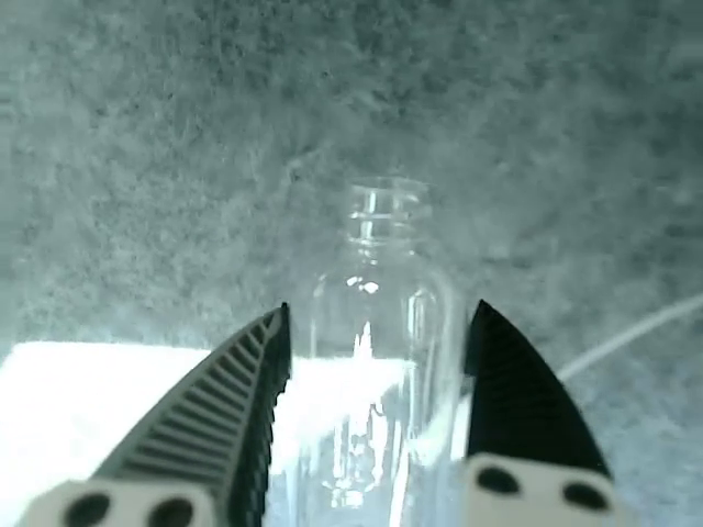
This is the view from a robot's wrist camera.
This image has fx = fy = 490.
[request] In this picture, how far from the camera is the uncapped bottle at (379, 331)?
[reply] 0.194 m
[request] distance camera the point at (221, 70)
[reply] 0.165 m
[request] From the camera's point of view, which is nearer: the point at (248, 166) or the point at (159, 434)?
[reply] The point at (159, 434)
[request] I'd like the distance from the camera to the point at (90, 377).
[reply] 0.231 m
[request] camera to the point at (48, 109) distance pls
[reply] 0.178 m
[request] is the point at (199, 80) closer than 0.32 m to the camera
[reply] Yep
